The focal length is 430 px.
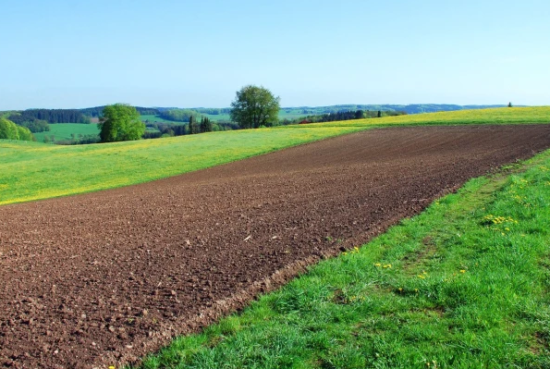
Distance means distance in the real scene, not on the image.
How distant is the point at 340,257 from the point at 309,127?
192 ft

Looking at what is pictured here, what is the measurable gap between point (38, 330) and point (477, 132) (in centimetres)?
4330

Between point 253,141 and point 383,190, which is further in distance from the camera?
point 253,141

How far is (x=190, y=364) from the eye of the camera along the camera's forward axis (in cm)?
476

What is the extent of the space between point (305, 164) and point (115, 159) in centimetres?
1888

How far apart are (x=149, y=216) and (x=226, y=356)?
9.58 metres

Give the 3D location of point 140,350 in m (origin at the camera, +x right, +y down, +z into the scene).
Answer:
(-1.61, 1.99, 5.20)

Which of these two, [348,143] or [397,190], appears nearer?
[397,190]

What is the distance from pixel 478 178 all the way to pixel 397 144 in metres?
22.1

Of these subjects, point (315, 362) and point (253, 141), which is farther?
point (253, 141)

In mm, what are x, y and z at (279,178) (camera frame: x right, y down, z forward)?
(217, -319, 21039)

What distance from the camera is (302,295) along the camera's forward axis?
623cm

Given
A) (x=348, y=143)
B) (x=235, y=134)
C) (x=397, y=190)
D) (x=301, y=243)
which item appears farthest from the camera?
(x=235, y=134)

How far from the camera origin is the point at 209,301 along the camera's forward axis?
21.4 feet

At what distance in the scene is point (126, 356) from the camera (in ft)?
16.6

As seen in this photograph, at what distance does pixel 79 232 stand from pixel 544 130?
4090cm

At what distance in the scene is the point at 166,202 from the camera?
16.4 metres

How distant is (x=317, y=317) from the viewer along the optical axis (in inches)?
220

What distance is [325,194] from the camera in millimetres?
15076

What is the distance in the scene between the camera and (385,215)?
36.5 ft

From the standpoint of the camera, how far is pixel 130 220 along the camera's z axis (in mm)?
13293

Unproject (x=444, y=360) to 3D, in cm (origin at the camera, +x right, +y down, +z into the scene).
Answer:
(169, 175, 439)

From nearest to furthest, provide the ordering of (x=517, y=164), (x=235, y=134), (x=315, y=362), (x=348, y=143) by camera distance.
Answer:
(x=315, y=362) < (x=517, y=164) < (x=348, y=143) < (x=235, y=134)
